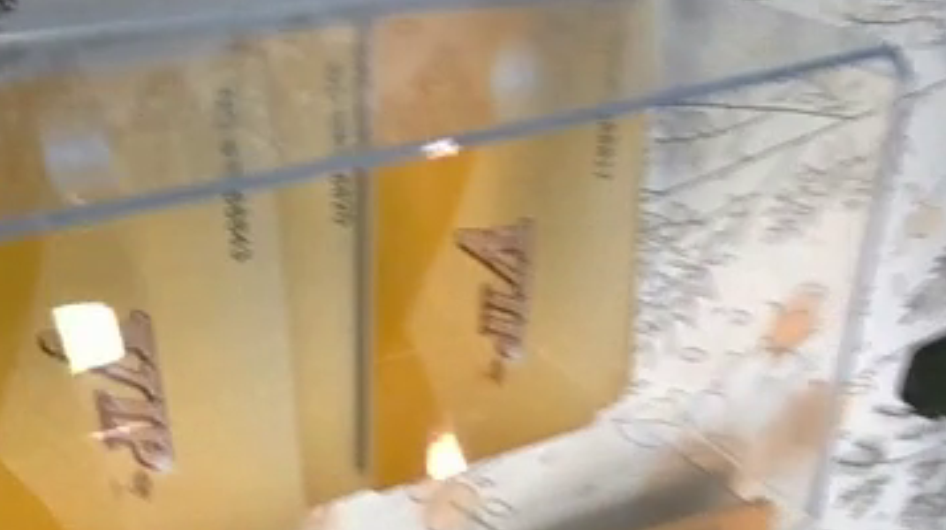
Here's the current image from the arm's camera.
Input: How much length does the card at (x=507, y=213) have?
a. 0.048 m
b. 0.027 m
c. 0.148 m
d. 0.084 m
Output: d.
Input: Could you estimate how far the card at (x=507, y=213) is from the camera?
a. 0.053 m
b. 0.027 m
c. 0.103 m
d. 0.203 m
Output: d.
